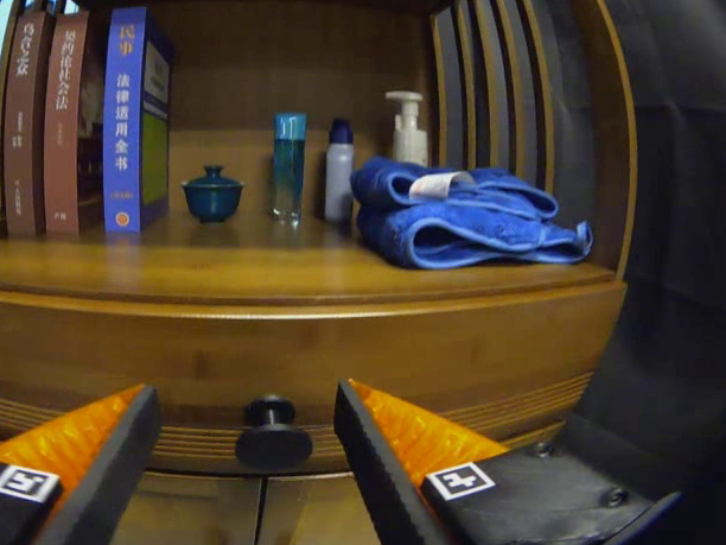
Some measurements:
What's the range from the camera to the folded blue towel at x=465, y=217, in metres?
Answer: 0.268m.
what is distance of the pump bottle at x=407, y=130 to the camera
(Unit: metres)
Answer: 0.457m.
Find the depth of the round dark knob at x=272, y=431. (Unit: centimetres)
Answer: 16.6cm.
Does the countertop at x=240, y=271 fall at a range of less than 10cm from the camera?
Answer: No.
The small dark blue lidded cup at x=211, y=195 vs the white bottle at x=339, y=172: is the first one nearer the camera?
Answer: Yes.
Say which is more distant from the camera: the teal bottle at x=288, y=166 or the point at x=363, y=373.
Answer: The teal bottle at x=288, y=166.
